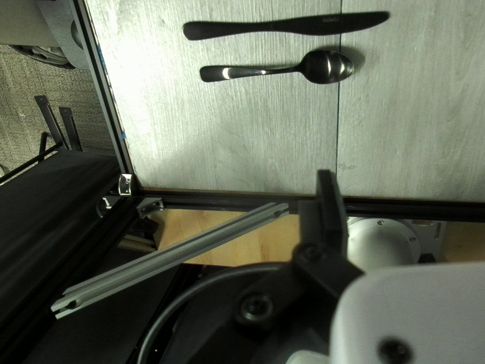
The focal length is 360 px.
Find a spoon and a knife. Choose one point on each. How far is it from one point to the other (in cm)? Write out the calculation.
Spoon: at (325, 66), depth: about 42.3 cm
Knife: at (329, 24), depth: about 41.4 cm
Difference across the image: about 4.5 cm
Depth difference = 42.3 - 41.4 = 0.9 cm
Distance = sqrt(difference across the image^2 + depth difference^2) = sqrt(4.5^2 + 0.9^2) = 4.6 cm
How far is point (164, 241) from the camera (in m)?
0.63
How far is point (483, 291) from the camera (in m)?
0.08
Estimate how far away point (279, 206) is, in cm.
52.9
